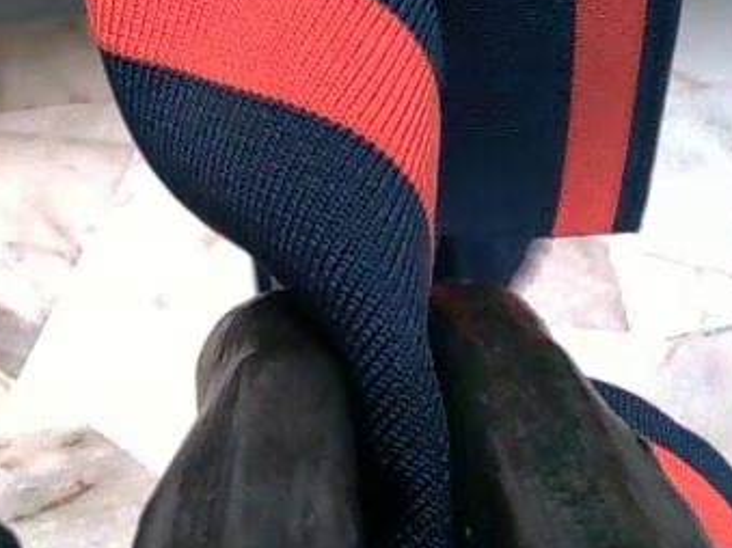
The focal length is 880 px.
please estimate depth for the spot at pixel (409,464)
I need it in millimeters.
67 millimeters
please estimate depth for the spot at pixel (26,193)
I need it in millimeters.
1068 millimeters
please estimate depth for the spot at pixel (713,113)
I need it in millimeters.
1075 millimeters
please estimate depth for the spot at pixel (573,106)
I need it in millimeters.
131 millimeters
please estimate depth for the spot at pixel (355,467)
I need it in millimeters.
62 millimeters
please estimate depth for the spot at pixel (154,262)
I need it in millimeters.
990 millimeters
